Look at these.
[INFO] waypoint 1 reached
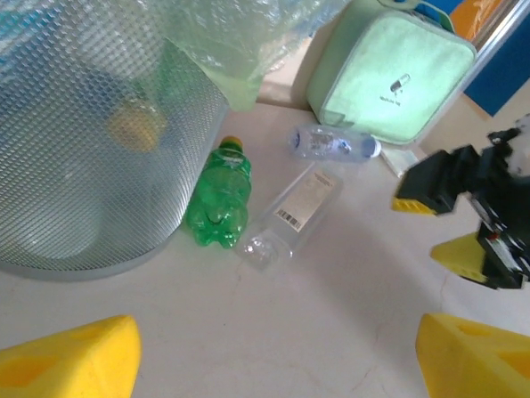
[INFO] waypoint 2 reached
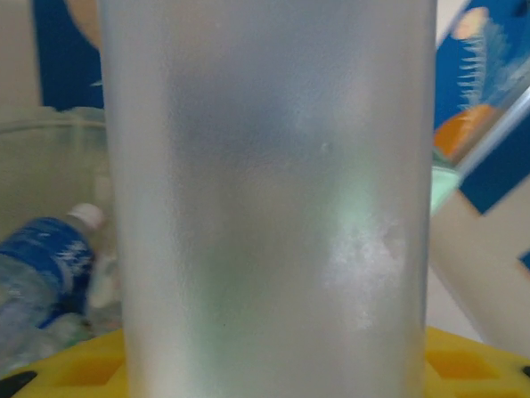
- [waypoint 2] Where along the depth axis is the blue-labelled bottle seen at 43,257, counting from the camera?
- 10.6 inches.
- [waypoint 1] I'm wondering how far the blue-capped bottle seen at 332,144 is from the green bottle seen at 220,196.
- 10.3 inches.
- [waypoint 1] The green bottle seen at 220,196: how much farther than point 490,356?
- 11.3 inches.
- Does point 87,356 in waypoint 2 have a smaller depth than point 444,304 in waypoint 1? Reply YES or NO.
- YES.
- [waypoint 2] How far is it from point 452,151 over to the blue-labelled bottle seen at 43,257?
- 31.7 inches.
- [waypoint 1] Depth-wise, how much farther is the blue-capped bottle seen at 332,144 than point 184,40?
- 15.2 inches.
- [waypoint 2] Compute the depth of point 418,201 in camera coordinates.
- 2.4 inches.
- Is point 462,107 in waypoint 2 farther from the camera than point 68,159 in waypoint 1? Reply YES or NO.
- YES.
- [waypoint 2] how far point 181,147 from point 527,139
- 33.0 inches.
